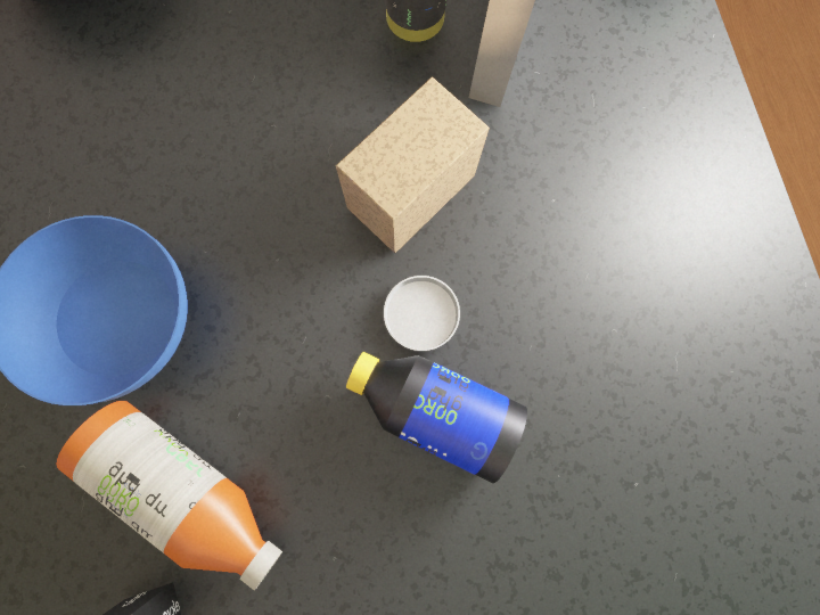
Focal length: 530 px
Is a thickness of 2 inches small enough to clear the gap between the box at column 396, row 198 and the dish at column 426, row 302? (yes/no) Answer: no
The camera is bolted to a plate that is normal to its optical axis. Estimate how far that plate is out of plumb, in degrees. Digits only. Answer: 80
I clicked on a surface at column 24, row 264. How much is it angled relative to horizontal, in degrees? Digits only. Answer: 77
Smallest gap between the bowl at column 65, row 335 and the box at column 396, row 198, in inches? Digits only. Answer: 5
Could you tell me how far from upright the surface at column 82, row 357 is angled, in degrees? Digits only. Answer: 90
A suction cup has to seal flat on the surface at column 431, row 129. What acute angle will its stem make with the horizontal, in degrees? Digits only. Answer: 90
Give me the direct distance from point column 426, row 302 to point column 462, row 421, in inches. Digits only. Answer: 5
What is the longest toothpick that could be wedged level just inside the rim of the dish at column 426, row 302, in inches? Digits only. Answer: 2
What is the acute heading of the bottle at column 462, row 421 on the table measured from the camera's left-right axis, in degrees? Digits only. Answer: 25
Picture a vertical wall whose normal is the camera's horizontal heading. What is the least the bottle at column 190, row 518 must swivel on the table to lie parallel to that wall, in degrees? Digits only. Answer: 35
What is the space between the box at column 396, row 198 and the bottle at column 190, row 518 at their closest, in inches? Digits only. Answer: 9
